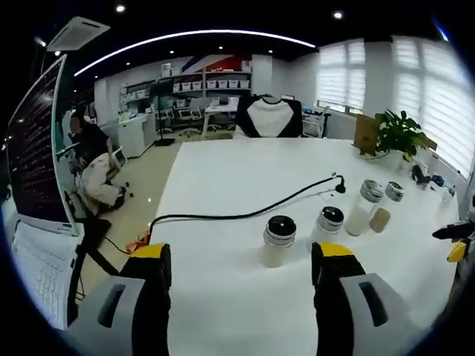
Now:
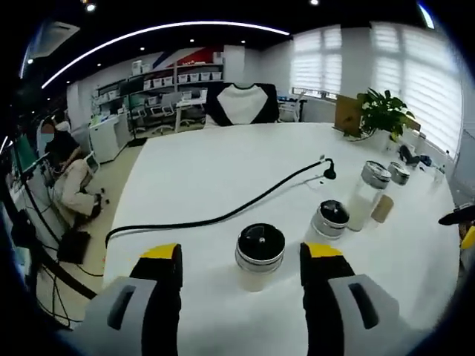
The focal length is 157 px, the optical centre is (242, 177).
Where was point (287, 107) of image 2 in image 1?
[312, 120]
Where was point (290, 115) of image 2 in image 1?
[314, 129]
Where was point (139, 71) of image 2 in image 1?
[168, 73]
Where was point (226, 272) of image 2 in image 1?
[251, 254]
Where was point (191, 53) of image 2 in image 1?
[220, 60]
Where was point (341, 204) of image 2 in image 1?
[339, 210]
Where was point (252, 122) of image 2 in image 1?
[278, 135]
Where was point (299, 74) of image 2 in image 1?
[324, 88]
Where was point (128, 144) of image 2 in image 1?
[155, 143]
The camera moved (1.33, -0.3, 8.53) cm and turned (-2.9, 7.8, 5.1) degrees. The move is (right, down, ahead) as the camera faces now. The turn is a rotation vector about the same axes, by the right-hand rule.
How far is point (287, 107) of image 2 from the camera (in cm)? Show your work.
Match in image 1: (312, 120)
Lens distortion: too large to triangulate
Depth by eye ≈ 245.6 cm
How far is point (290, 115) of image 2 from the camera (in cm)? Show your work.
Match in image 1: (314, 129)
Lens distortion: too large to triangulate
Depth by eye ≈ 233.0 cm
